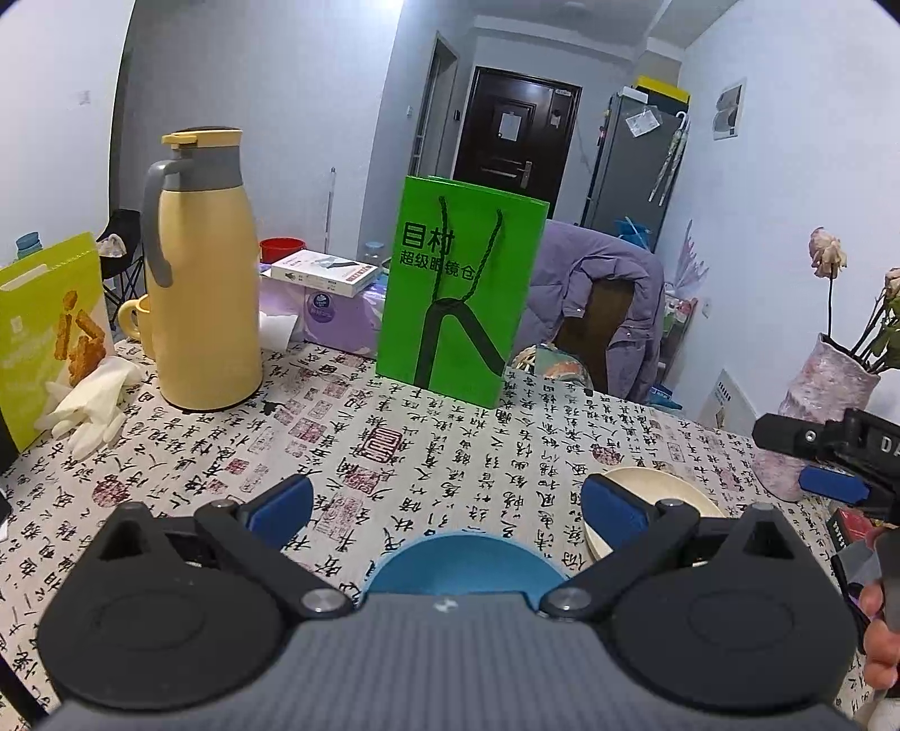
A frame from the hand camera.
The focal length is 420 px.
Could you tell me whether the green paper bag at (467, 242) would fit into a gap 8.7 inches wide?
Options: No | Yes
Yes
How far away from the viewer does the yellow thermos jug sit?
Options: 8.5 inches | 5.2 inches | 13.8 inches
13.8 inches
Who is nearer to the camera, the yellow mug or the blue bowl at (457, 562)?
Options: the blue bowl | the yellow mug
the blue bowl
